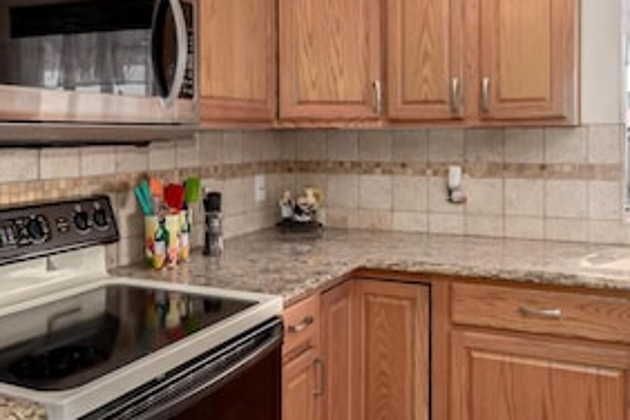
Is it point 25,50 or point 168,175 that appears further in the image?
point 168,175

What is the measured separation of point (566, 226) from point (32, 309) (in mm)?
1923

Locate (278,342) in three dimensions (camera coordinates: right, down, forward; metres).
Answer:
(-0.09, 0.32, 1.80)

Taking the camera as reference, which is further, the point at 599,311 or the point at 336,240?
the point at 336,240

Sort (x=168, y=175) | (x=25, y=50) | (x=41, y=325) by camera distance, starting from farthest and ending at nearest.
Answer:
(x=168, y=175), (x=41, y=325), (x=25, y=50)

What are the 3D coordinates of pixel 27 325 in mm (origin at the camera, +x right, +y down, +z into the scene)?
(-667, 260, 1644)

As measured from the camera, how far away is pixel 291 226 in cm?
290

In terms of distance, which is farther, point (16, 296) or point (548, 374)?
point (548, 374)

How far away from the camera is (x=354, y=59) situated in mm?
2574

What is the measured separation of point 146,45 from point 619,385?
5.44 feet

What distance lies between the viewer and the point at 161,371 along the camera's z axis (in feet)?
4.64

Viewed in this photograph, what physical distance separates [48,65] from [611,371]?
178 cm

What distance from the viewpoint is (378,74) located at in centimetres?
261

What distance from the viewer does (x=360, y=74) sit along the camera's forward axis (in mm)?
2588

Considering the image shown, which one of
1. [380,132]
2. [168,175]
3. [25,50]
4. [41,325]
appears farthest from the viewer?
[380,132]

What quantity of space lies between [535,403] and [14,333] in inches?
60.3

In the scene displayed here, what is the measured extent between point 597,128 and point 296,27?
1206 mm

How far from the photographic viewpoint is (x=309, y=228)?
2.88 m

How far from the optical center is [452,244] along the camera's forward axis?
266 centimetres

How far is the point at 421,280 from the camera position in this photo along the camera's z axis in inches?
92.0

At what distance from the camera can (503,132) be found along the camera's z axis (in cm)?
277

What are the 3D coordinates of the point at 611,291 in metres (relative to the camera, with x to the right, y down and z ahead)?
(0.86, 0.23, 2.11)

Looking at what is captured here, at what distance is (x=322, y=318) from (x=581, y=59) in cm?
142
